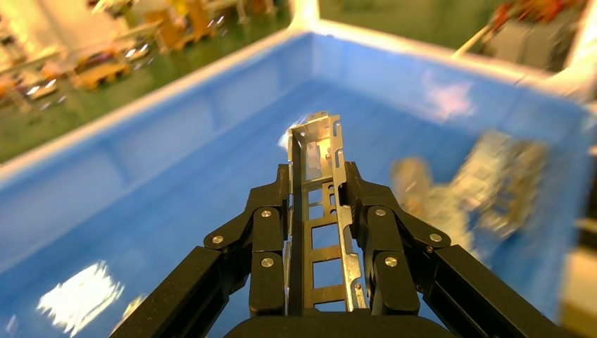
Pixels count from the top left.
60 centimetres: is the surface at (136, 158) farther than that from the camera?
No
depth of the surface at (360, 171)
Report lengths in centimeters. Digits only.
33.0
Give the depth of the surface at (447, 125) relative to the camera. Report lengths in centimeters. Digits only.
38.0
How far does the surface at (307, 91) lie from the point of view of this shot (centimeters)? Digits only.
44.3
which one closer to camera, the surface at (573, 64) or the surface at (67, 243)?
surface at (67, 243)
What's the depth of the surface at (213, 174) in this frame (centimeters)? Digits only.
32.5
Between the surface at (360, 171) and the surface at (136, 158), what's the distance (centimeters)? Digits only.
23.1
